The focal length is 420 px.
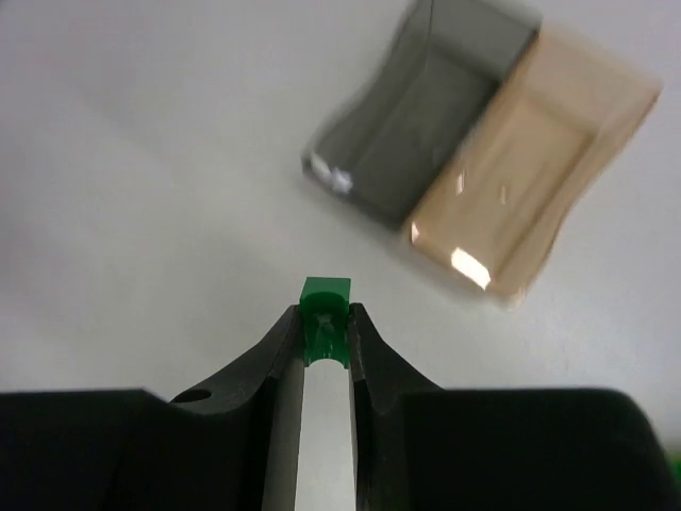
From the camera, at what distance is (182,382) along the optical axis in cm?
33.4

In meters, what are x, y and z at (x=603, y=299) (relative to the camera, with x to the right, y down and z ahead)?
(0.188, 0.030, 0.299)

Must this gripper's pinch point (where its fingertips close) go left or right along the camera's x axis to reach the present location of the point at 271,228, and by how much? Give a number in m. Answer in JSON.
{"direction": "left", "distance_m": 0.051}

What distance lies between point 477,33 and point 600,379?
264 millimetres

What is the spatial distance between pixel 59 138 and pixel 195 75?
13.4 centimetres

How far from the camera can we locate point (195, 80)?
35.1 cm

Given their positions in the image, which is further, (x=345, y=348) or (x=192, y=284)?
(x=192, y=284)

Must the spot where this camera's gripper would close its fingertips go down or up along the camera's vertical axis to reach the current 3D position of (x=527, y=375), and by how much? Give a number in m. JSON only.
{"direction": "down", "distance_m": 0.065}

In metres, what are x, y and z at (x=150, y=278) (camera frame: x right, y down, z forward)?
(-0.157, 0.016, 0.343)

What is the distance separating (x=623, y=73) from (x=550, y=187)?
8.2 centimetres

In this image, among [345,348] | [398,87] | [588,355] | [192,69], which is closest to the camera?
[345,348]

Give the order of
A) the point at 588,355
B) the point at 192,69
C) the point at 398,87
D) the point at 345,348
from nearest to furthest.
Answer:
the point at 345,348, the point at 588,355, the point at 398,87, the point at 192,69

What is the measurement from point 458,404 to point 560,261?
12.19 inches

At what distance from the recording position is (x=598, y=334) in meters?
0.30

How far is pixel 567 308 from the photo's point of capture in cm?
30.2

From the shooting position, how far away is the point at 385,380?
8.0cm

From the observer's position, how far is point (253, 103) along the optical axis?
0.34 metres

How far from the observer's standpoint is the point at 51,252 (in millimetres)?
356

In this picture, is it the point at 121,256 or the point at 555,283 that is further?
the point at 121,256

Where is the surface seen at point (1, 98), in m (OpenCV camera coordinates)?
(-0.306, -0.144, 0.373)

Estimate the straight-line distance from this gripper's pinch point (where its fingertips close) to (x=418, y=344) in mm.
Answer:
181

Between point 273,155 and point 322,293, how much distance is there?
0.23 metres

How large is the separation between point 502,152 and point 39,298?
1.302ft

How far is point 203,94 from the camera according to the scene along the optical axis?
1.145 feet

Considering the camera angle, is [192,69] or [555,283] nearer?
[555,283]

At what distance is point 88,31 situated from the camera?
1.204ft

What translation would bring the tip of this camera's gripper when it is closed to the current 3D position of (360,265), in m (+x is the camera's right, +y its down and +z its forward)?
(0.019, -0.014, 0.174)
